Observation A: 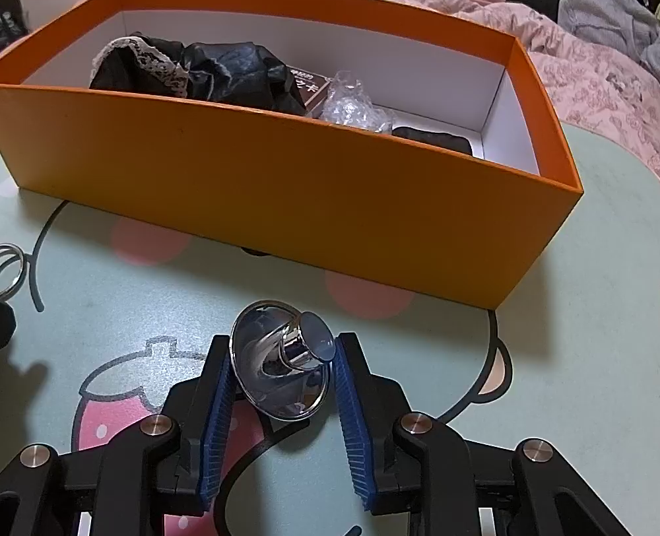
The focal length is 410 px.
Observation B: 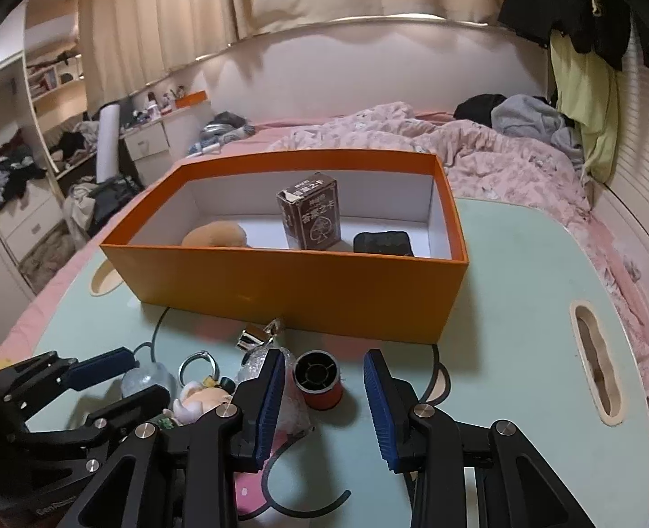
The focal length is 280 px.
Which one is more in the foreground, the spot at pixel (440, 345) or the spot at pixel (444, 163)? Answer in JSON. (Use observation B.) {"result": "spot at pixel (440, 345)"}
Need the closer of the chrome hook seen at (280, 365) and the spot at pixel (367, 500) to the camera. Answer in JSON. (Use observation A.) {"result": "spot at pixel (367, 500)"}
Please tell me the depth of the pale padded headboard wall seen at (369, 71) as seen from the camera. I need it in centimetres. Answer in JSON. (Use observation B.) {"result_cm": 110.3}
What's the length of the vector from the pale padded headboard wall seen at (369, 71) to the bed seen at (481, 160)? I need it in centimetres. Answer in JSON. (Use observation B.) {"result_cm": 78.2}
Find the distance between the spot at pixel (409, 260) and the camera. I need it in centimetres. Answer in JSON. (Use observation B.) {"result_cm": 11.0}
